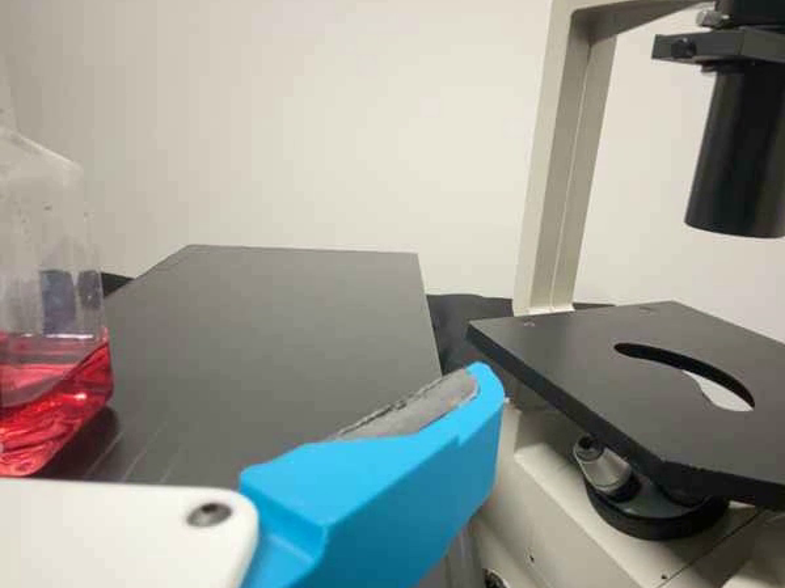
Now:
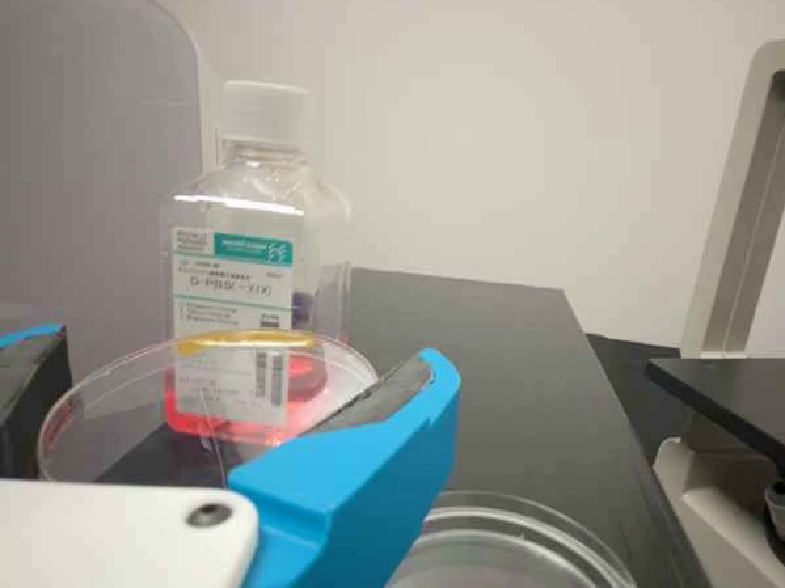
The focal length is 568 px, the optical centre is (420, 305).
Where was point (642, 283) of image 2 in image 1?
[509, 238]
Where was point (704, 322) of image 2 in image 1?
[529, 277]
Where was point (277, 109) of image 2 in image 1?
out of view
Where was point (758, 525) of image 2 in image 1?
[579, 478]
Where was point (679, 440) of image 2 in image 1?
[508, 400]
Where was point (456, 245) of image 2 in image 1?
[321, 211]
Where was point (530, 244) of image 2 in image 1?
[397, 205]
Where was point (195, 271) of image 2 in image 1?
out of view
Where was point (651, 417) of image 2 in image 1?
hidden
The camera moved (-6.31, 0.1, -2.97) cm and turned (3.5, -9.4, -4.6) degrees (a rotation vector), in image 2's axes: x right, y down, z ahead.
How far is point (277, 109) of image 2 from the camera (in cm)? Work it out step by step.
Match in image 1: out of view, so can't triangulate
Depth ≈ 24.7 cm
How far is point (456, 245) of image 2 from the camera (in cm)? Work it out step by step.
Match in image 1: (321, 211)
Lens distortion: small
Corrected for the turn = (321, 211) rotated by (-3.5, 9.4, 4.6) degrees = (422, 244)
Parallax in x = 422 - 456 = -34 px
Pixels from centre = 422 - 420 = 2 px
Depth = (focal length * move right - pixels from centre * move ahead) / parallax = (568 * (-6.31) - 2 * (-2.97)) / (-34) = (-3584.08 - (-5.94)) / (-34) = -3578.14 / (-34) = 105.2 cm
